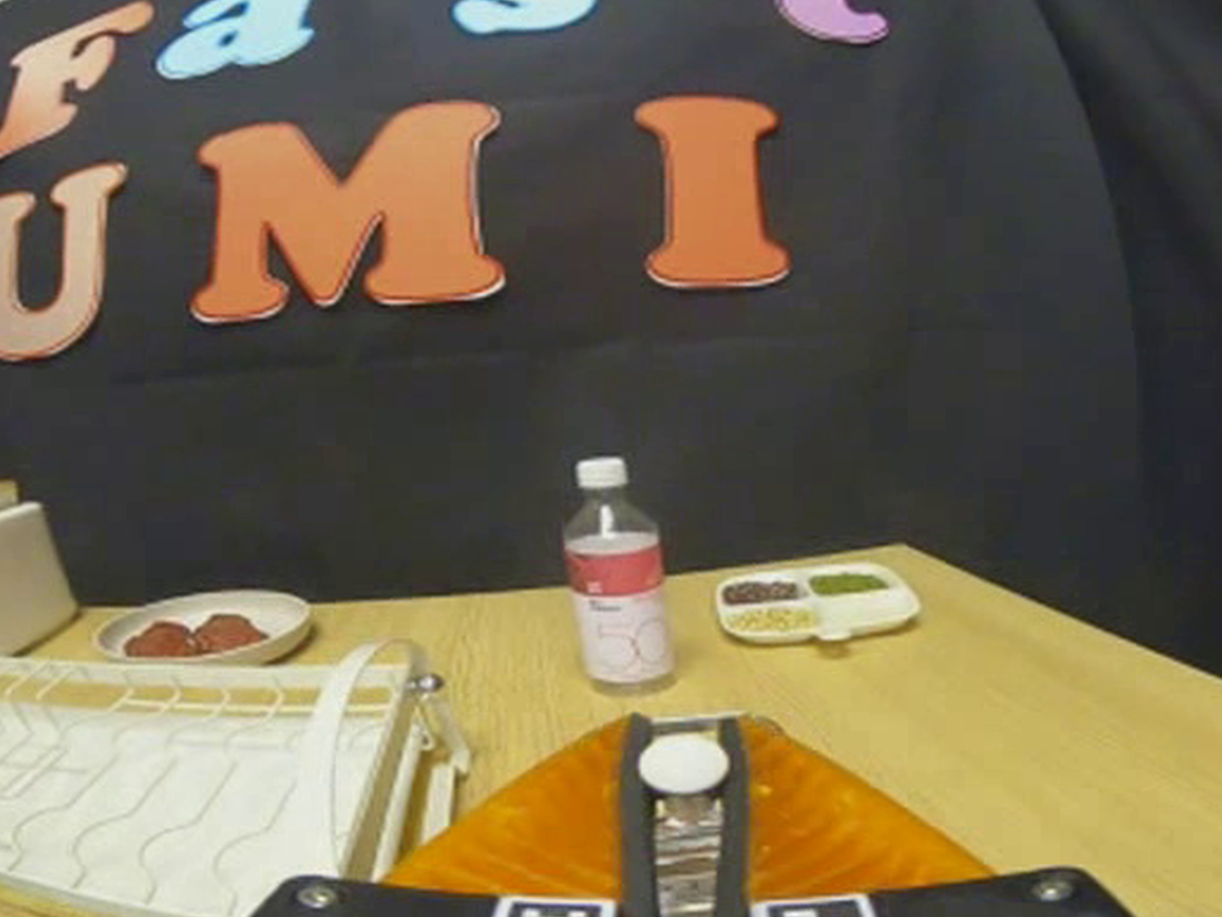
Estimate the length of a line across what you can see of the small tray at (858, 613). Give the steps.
True size ~ 16.2 cm
Edges: (714, 613), (913, 592)
Size in the image = sqrt((913 - 714)**2 + (613 - 592)**2) = 200 px
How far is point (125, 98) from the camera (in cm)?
68.9
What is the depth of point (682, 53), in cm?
77.2
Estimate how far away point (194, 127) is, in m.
0.71
